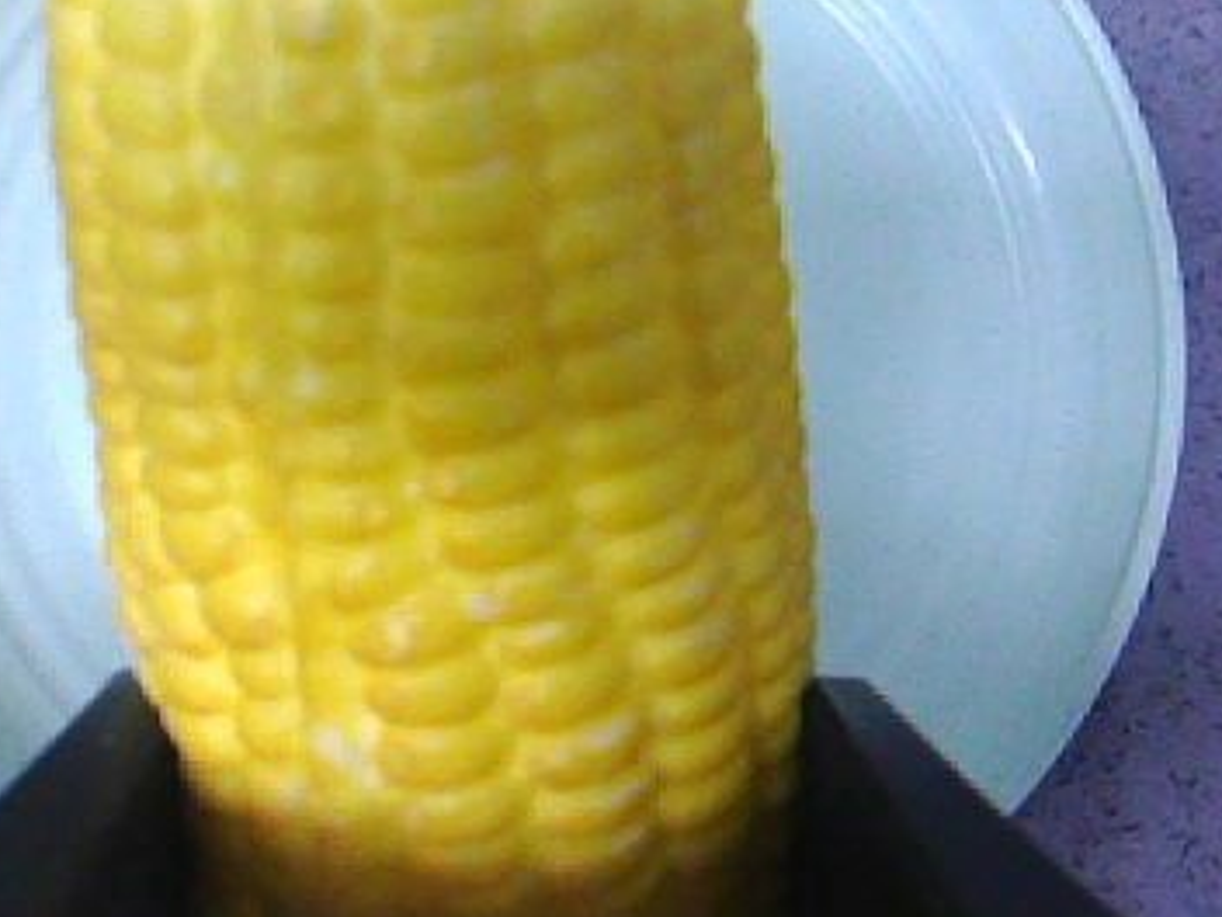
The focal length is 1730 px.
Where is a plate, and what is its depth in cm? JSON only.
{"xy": [973, 192], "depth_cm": 26.5}
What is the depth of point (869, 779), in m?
0.100
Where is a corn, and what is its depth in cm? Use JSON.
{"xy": [435, 296], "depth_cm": 9.2}
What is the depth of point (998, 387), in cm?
26.2
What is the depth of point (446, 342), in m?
0.093
